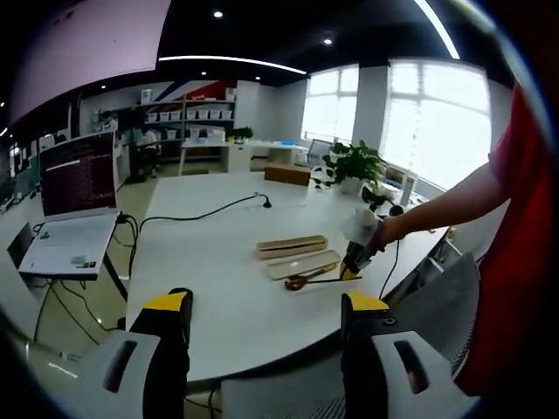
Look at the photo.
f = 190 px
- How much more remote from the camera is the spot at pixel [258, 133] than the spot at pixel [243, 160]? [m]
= 2.636
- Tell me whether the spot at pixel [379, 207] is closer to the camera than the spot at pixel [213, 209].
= No
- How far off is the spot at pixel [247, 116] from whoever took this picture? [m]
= 5.545
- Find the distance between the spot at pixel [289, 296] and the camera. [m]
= 0.403
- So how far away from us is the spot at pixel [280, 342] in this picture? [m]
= 0.291
